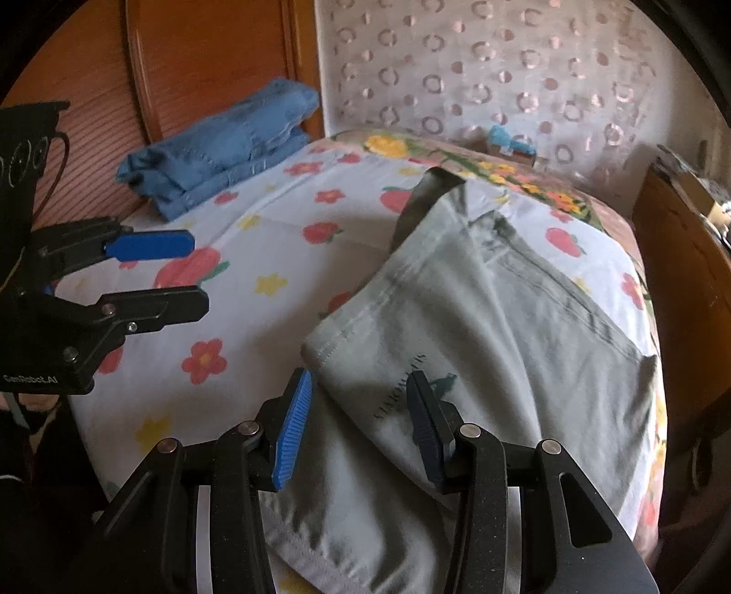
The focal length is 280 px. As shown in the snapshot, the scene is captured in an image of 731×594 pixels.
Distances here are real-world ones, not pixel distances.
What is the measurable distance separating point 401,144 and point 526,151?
2.929 feet

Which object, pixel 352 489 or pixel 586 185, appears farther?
pixel 586 185

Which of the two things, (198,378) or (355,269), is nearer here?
(198,378)

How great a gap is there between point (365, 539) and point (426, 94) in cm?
210.2

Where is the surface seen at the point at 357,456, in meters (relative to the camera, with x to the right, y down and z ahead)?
(0.000, 0.071, 0.116)

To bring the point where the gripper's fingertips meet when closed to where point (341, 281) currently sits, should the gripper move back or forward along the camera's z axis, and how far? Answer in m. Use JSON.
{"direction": "forward", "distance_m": 0.075}

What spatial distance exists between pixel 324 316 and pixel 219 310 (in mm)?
81

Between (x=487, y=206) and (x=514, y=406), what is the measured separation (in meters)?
0.232

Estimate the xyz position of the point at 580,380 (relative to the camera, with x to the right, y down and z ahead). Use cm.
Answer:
(14.3, 5.0, 13.5)

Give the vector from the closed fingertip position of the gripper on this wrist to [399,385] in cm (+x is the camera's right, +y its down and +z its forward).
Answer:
(1.8, 0.2, -0.3)

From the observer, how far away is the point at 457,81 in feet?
4.291

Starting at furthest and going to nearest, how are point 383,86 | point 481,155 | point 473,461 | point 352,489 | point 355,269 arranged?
1. point 383,86
2. point 481,155
3. point 355,269
4. point 352,489
5. point 473,461

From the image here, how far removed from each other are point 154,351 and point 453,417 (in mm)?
202

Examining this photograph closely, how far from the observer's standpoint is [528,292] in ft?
0.613

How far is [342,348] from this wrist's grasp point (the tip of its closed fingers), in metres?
0.018

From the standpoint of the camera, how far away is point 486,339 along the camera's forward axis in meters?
0.132

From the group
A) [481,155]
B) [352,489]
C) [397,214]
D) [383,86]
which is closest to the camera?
[352,489]

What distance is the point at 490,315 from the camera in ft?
0.472

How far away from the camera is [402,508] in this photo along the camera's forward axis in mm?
100

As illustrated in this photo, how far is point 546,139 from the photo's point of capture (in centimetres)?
127.5

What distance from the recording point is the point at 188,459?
0.063 m

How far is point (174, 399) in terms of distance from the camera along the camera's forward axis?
144 millimetres

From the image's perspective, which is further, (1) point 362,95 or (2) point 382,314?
(1) point 362,95

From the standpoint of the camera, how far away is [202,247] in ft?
0.807

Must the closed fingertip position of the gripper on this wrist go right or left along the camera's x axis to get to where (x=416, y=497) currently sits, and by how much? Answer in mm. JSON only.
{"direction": "right", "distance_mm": 25}

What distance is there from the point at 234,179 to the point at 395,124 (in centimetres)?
187.4

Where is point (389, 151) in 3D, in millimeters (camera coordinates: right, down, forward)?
(137, -653, 1085)
